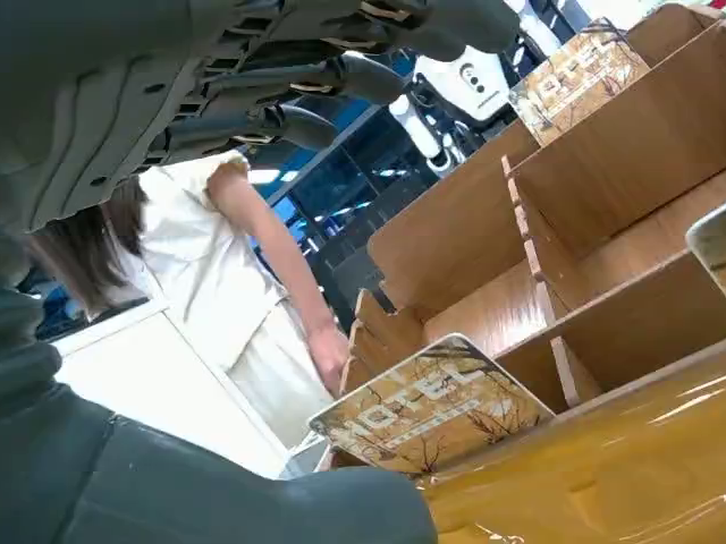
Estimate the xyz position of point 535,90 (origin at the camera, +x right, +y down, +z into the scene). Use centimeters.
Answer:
(7.4, -7.8, 20.7)

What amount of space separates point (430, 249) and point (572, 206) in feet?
0.24

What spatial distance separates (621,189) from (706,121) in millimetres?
36

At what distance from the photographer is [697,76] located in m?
0.17

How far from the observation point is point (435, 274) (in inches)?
10.00

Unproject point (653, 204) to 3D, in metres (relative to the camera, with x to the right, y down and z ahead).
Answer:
(0.115, -0.027, 0.189)

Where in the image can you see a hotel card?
(433, 404)

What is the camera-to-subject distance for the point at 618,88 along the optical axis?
0.19 metres

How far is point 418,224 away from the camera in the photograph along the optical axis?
0.24 meters

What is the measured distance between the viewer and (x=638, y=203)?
7.52 inches

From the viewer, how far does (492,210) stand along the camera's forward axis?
0.23 m

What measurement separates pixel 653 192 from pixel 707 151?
22 mm

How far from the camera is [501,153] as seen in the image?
22.1 centimetres

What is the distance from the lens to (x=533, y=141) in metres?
0.21
